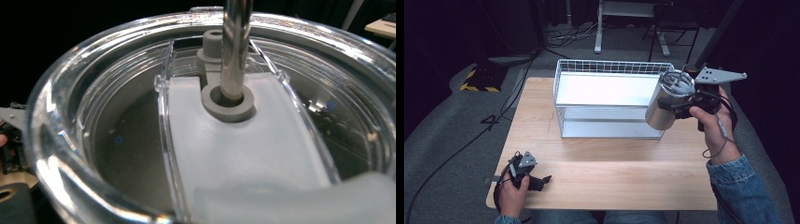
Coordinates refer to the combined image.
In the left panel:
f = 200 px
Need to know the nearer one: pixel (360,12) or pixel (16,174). pixel (16,174)
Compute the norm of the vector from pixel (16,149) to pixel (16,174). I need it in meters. 0.05
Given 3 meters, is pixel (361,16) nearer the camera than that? yes
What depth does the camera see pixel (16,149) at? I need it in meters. 0.38
